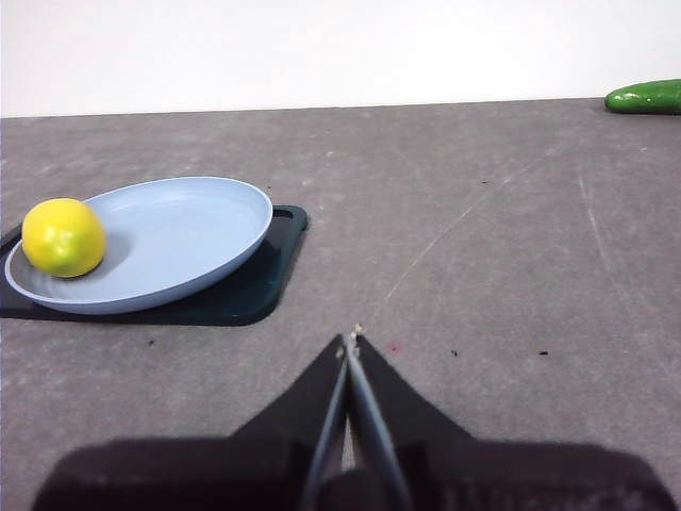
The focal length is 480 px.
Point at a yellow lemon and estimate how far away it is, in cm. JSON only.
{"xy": [62, 231], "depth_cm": 34.6}
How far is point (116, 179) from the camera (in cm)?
55.3
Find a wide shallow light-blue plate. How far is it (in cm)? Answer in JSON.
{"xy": [181, 233], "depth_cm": 41.9}
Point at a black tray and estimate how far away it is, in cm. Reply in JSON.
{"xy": [247, 295], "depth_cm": 34.7}
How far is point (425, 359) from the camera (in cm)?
29.4
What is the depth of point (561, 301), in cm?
33.0
